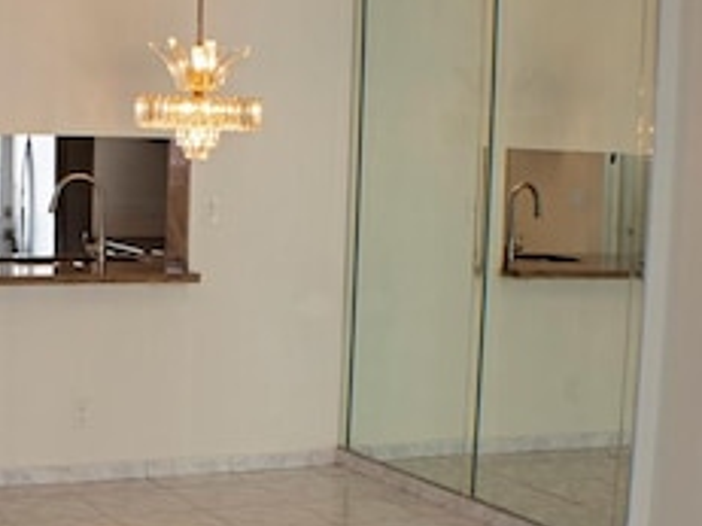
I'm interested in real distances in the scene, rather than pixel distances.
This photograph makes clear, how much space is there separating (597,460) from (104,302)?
2.29 m

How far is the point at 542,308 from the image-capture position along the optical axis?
6506 millimetres

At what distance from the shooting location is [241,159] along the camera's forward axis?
7407 millimetres

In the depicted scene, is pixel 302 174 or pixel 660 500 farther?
pixel 302 174

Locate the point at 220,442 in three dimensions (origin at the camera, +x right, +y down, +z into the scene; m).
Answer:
(-0.60, 0.82, 7.48)

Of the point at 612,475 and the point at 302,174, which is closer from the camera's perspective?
the point at 612,475

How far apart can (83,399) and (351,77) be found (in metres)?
1.93

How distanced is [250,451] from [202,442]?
255 millimetres

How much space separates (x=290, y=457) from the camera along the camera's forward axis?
302 inches

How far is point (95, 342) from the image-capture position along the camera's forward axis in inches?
281

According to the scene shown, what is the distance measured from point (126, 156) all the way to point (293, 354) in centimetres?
208

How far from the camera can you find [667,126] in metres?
5.81

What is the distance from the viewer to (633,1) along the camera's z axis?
595cm

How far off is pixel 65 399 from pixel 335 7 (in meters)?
2.16

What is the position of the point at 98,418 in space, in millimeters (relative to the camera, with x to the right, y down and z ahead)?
(-1113, 686, 7173)

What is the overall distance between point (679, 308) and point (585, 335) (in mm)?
502

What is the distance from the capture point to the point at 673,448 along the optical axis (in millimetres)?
5830

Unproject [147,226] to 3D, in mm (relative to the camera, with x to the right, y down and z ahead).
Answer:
(-1138, -205, 9131)

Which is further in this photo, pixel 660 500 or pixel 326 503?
pixel 326 503

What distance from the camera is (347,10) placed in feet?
24.9

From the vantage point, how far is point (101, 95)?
23.2 ft
